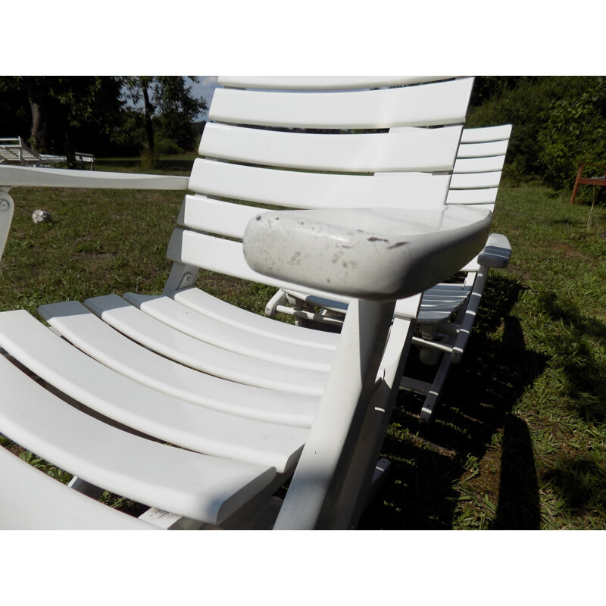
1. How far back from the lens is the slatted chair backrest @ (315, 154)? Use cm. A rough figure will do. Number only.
96
